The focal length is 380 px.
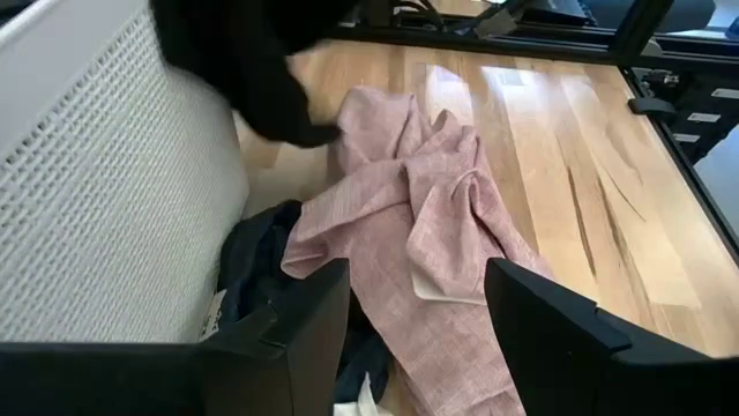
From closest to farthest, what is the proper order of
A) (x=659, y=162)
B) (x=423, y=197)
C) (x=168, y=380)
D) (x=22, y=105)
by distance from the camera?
(x=168, y=380)
(x=22, y=105)
(x=423, y=197)
(x=659, y=162)

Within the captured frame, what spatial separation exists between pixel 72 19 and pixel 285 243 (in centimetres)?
19.0

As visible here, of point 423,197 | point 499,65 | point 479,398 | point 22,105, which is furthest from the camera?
point 499,65

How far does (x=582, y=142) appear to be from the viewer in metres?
0.447

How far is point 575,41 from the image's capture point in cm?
57.4

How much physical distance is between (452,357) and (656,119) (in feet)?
1.576

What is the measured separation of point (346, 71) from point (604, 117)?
34.7 centimetres

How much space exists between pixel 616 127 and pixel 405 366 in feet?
1.441

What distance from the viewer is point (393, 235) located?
22.9 cm

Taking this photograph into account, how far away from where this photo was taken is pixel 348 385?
220 mm

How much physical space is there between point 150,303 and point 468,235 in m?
0.177

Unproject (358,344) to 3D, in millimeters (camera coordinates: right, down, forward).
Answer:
(-9, 85, 238)

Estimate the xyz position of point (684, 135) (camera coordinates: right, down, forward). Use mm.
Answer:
(528, -129, 627)

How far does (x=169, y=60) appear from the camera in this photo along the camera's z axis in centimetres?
18.9

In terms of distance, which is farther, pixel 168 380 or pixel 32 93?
pixel 32 93

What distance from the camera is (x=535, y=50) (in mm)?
559

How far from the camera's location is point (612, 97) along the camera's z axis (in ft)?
1.669

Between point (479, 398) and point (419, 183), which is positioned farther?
point (419, 183)

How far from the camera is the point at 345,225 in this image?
0.248 metres

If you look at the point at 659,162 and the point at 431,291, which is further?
the point at 659,162

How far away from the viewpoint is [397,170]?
0.248 metres

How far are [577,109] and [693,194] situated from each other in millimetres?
166

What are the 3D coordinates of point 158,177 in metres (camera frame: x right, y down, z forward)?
(-0.115, -0.019, 0.199)
